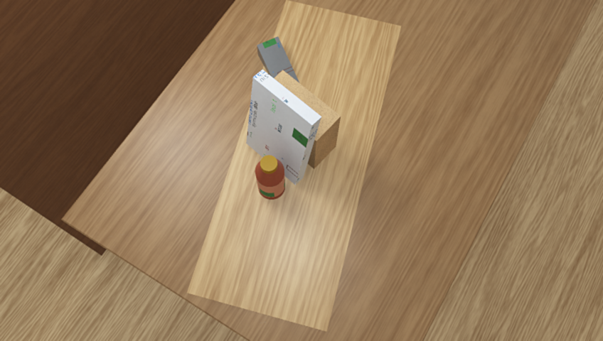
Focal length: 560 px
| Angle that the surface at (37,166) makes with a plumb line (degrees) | 0 |
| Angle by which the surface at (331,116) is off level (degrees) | 0 |
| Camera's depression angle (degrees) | 69 |
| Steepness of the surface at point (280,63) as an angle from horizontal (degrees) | 19 |
